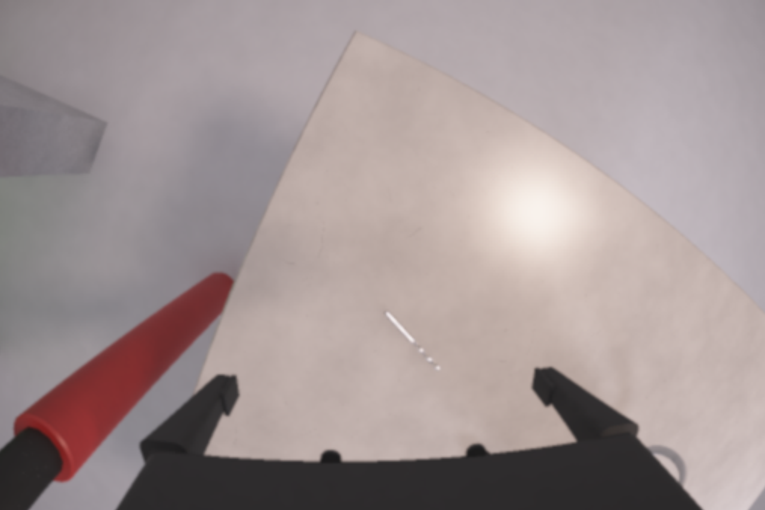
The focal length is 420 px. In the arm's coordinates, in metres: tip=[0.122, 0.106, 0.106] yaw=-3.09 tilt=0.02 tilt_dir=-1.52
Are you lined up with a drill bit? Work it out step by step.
Drill bit: at (411, 338)
Spot straight below the gripper: (372, 274)
Offset right in the picture ≈ 0.030 m
Offset up in the picture ≈ -0.050 m
Picture right, in the arm's axes = (cos(yaw), sin(yaw)) = (cos(-3.09), sin(-3.09)) = (-0.999, -0.052)
Picture up, in the arm's axes = (-sin(yaw), cos(yaw)) = (0.052, -0.999)
Move = offset right × picture right + offset up × picture up = 0.030 × (-0.999, -0.052) + (-0.050) × (0.052, -0.999) = (-0.033, 0.048) m
New position = tip + move = (0.122, 0.106) + (-0.033, 0.048) = (0.089, 0.154) m
Distance to move = √((-0.033)² + 0.048²) = 0.058 m
Lined up (within 0.02 m)? 0.058 ≥ 0.02, so no
